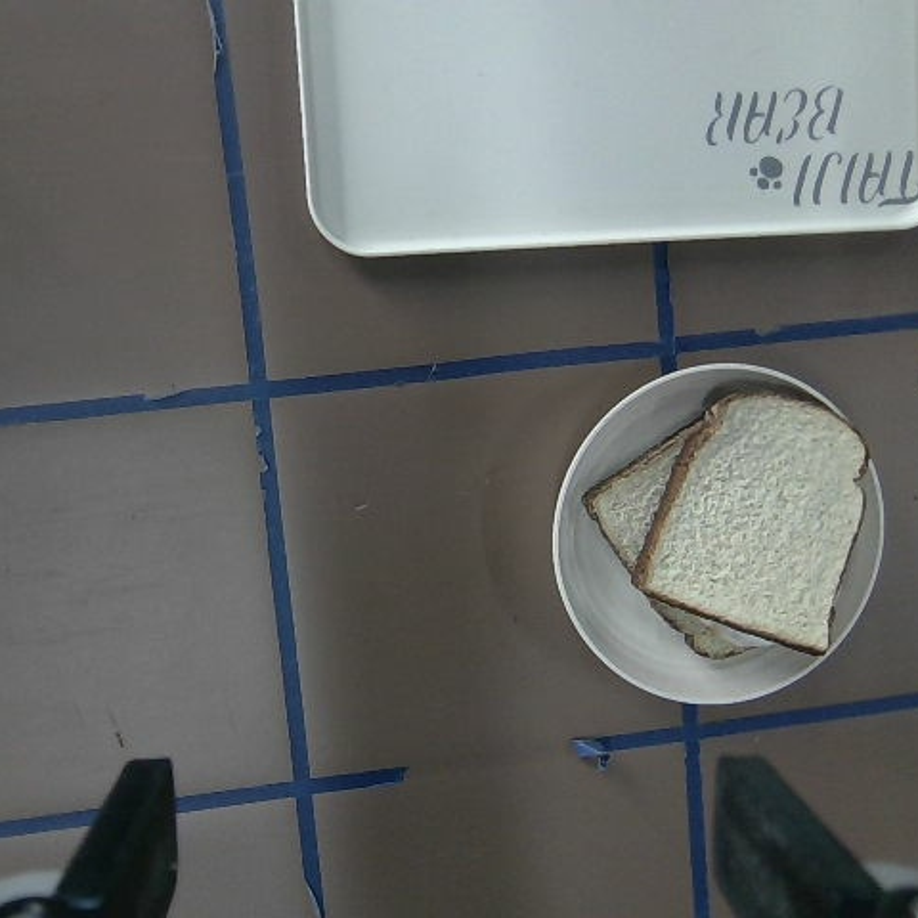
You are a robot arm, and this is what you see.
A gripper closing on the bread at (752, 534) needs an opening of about 11 cm.
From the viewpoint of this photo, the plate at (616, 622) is 53 cm away.
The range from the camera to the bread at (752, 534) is 50 cm.
